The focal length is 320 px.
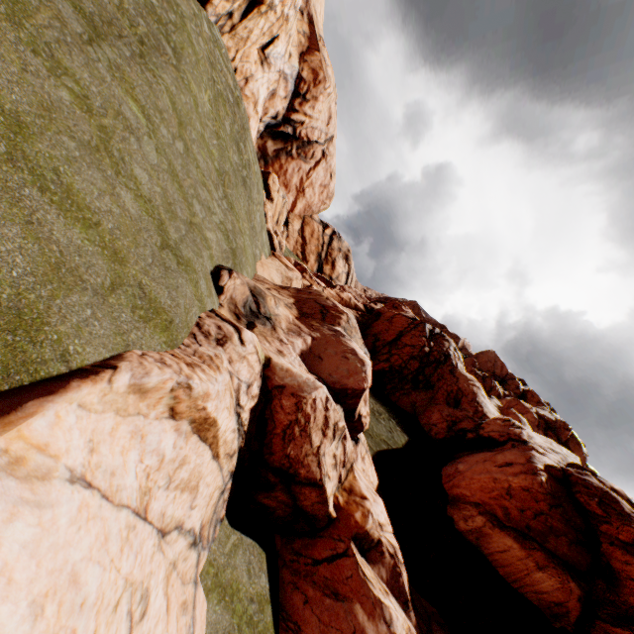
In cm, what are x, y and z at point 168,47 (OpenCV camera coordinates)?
(-731, -1332, 1564)

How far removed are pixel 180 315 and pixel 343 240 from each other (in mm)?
66273

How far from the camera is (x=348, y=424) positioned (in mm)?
17109

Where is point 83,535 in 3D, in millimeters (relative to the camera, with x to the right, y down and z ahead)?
(-3375, 3160, 4586)

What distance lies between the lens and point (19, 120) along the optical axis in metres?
6.83

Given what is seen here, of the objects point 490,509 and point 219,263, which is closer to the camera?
point 219,263

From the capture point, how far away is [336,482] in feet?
46.3

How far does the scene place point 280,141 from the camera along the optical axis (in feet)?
160

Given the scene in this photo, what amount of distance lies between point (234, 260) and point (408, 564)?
18640mm

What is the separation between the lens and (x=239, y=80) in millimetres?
32281

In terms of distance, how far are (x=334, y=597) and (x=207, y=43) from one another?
3083 centimetres

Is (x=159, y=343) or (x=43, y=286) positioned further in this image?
(x=159, y=343)

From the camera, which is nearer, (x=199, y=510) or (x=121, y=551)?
(x=121, y=551)

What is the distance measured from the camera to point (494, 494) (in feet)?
68.5

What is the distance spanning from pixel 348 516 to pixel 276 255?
27.8m

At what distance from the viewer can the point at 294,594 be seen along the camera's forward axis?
1112 cm

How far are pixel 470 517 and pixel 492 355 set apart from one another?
5753 cm

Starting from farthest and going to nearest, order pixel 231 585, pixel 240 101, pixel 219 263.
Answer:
pixel 240 101 > pixel 219 263 > pixel 231 585

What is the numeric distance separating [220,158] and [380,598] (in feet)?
74.6

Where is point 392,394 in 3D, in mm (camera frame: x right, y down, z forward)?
(8225, 8440, 34406)

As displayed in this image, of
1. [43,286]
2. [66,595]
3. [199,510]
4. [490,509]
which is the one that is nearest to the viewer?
[66,595]

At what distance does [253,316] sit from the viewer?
15.5m

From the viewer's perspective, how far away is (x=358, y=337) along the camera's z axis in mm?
20609
